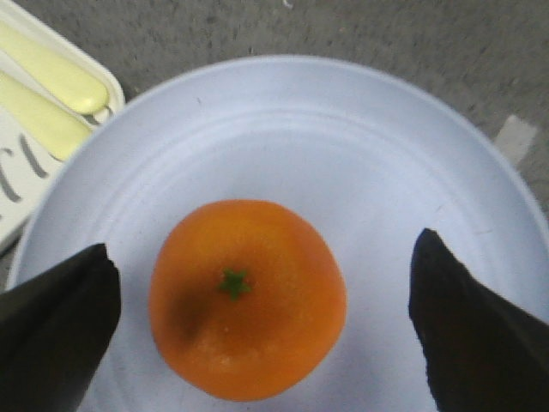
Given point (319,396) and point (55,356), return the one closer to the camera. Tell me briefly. Point (55,356), it seems.
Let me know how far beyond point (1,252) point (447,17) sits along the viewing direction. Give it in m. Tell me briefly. 0.070 m.
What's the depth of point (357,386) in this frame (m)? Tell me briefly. It's about 0.180 m away.
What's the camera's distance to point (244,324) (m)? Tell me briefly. The camera is 0.133 m from point (244,324).
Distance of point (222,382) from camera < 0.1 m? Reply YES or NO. NO
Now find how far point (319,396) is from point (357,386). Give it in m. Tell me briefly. Straight line: 0.017 m.
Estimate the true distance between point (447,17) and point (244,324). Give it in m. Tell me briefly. I'd say 0.239 m.
